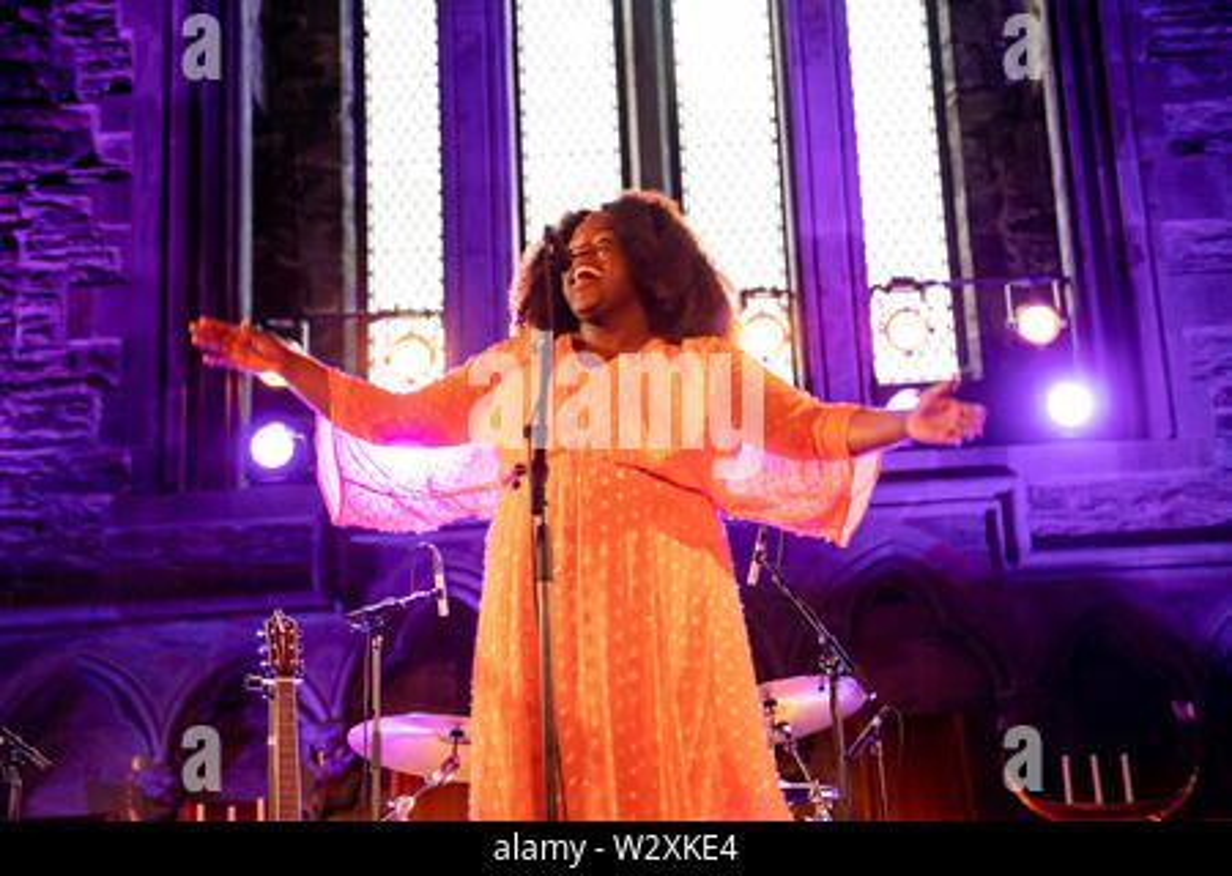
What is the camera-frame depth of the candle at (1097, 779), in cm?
568.8
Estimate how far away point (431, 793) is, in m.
5.840
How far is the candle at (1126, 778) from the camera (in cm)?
566.8
